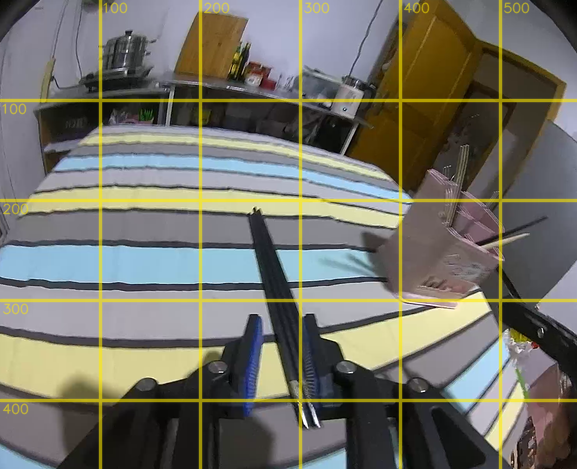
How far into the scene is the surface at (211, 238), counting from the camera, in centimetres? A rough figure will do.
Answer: 24cm
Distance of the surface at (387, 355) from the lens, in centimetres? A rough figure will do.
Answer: 20cm
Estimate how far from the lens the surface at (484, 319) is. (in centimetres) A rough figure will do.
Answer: 30cm
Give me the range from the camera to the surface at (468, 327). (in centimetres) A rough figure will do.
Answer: 27cm
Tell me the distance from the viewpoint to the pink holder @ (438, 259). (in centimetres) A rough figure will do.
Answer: 23cm
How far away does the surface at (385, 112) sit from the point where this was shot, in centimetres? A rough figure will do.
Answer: 133cm
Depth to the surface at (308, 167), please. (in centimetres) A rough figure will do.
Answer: 46cm
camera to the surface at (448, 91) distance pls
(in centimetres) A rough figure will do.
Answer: 128cm
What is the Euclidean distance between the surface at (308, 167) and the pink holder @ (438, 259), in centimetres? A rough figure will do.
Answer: 31cm
